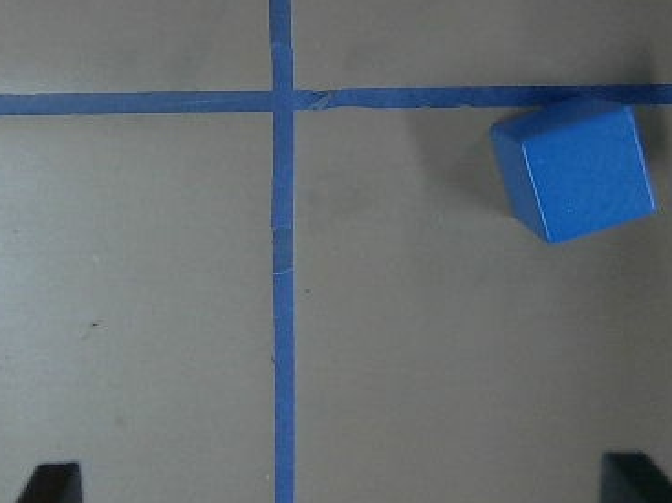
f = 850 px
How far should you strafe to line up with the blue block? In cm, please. Right: 11.3 cm
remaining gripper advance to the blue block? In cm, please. Roughly 20.2 cm
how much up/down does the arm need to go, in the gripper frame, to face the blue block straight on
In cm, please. Up: 3.8 cm
